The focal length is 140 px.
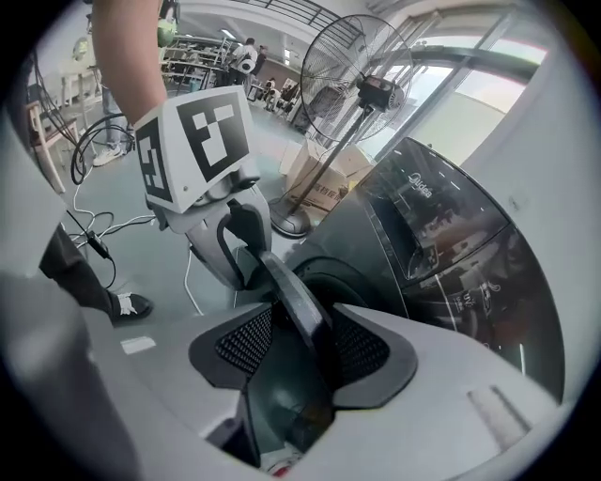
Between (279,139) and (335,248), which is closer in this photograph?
(335,248)

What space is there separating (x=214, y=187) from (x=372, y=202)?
21.5 cm

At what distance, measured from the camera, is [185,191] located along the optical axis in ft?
0.217

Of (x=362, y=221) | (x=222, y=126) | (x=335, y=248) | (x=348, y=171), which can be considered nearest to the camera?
(x=222, y=126)

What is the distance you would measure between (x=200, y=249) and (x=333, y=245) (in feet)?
0.734

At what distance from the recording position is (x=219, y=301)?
0.595m

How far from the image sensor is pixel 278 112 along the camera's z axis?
3429 millimetres

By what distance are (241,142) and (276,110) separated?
16.460 ft

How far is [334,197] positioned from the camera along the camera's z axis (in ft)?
4.166

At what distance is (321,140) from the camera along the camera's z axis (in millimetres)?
3044

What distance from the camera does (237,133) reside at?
0.284 feet

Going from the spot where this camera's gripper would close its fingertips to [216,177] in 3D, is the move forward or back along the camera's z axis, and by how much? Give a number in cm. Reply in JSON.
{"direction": "back", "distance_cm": 2.2}

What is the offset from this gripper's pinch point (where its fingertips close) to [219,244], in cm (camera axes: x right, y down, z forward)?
(-7.4, -4.4, 2.2)

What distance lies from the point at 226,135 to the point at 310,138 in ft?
12.552

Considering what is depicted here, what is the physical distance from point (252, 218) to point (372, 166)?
1.184m

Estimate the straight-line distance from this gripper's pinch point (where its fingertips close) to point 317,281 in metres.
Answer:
0.206

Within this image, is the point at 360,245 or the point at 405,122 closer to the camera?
the point at 360,245

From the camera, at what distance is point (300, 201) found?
103.8cm

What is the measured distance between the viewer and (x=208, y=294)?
586 millimetres

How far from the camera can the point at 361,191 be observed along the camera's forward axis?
0.790ft

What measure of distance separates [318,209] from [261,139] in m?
1.508

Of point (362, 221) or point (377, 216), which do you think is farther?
point (362, 221)

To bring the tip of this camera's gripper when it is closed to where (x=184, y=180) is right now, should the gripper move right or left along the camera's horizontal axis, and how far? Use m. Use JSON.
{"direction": "left", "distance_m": 0.059}

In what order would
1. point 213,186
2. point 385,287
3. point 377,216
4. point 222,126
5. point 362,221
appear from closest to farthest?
1. point 222,126
2. point 213,186
3. point 385,287
4. point 377,216
5. point 362,221

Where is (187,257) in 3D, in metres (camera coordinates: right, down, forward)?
(-0.597, 0.117, 0.621)

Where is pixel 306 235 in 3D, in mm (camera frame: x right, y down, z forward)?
(42, -2, 1127)

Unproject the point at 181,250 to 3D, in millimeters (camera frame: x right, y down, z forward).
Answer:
(-640, 79, 625)
